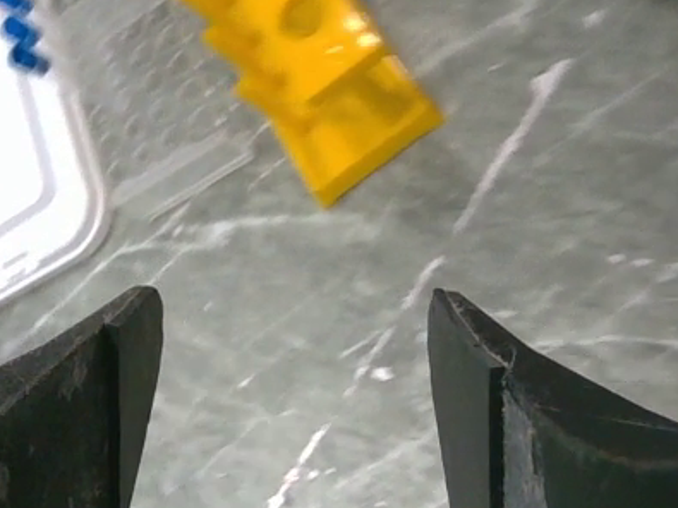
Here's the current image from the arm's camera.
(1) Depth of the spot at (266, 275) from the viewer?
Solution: 16in
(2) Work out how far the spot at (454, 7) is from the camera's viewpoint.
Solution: 15in
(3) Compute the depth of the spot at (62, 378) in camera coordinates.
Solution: 4in
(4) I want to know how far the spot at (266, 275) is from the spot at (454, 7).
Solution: 7in
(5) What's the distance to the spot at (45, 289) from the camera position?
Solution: 18in
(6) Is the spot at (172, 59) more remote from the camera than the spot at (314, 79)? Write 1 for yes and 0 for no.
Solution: 1
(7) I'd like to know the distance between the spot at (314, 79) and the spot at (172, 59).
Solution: 7in
